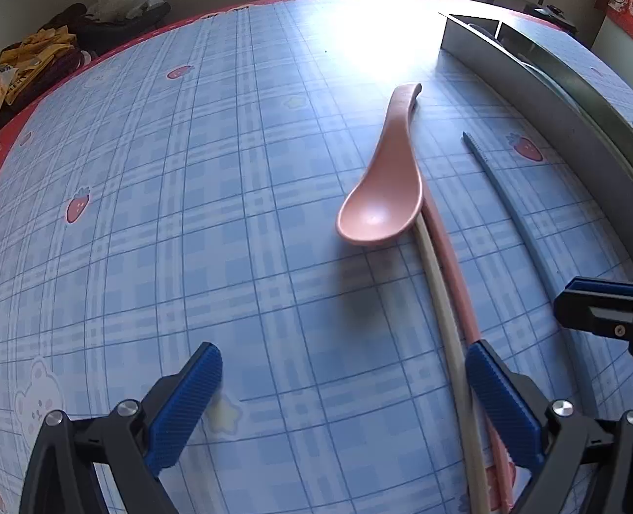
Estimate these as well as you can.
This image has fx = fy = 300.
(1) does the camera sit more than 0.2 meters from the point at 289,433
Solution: Nope.
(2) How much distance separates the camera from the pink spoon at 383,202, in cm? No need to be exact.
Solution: 13 centimeters.
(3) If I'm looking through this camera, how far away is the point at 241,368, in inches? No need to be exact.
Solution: 5 inches.
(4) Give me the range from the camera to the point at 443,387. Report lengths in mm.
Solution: 108 millimeters.
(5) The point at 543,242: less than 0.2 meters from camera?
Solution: Yep.
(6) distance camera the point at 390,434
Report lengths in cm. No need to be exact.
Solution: 10 centimeters.
